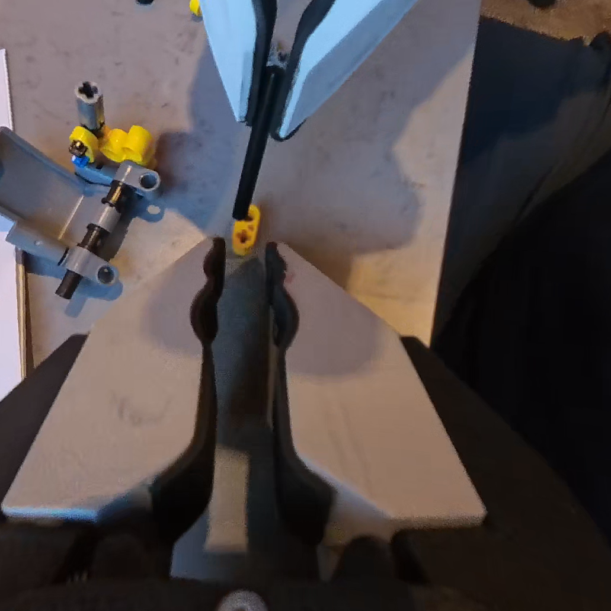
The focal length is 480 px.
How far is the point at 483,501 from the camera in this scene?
0.070 meters

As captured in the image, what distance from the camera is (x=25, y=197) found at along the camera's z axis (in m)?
0.141

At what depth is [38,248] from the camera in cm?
13.5

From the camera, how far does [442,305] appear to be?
0.305 m

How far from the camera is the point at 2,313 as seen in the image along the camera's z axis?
0.440 feet

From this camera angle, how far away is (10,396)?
76 millimetres

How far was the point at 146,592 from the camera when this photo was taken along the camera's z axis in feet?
0.169

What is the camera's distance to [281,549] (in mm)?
143

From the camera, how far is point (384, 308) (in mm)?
165
